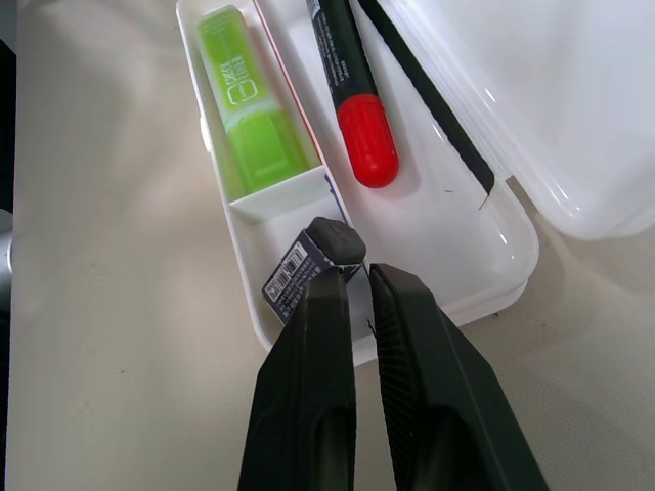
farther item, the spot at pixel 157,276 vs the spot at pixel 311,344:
the spot at pixel 157,276
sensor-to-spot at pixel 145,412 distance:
12.6 cm
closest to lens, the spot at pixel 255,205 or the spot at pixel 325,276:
the spot at pixel 325,276
